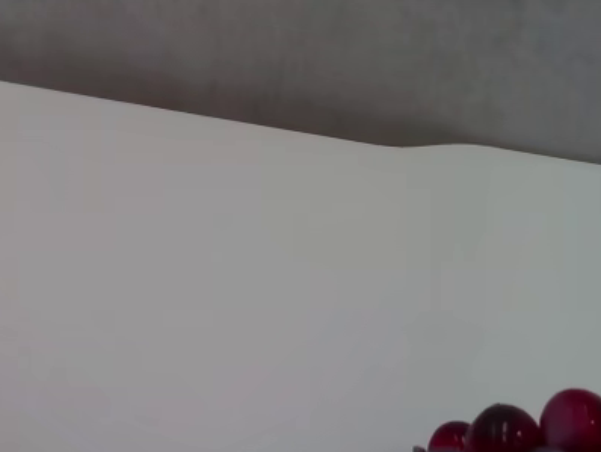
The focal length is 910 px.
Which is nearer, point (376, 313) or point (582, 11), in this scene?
point (376, 313)

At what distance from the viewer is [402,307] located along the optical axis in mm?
396

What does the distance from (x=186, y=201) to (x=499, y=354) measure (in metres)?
0.181

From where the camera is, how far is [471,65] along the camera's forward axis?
52.6 centimetres

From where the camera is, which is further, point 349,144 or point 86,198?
point 349,144

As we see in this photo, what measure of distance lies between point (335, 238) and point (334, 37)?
152 millimetres

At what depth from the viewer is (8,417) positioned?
317 mm

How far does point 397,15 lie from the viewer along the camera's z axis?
0.523 m

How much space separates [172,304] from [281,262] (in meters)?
0.060

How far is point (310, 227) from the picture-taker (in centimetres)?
45.3

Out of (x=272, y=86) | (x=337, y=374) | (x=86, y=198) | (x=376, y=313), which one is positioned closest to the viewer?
(x=337, y=374)

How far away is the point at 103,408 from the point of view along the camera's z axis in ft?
1.064

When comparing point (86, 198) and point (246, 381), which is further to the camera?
point (86, 198)

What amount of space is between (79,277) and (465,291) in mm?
170

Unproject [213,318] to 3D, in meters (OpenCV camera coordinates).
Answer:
(-0.036, 0.038, 0.379)

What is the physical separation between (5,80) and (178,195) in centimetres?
22.0

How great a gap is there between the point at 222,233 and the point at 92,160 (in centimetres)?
10.5

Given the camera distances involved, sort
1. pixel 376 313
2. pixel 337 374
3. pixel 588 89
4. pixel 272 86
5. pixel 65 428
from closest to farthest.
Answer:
1. pixel 65 428
2. pixel 337 374
3. pixel 376 313
4. pixel 588 89
5. pixel 272 86

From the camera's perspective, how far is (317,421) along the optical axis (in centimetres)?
32.6

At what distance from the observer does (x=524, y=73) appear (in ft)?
1.706

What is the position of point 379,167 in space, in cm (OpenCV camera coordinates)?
(4.5, -3.4, 51.9)

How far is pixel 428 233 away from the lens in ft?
1.494

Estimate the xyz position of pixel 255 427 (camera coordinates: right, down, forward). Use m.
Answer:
(-0.015, 0.070, 0.322)
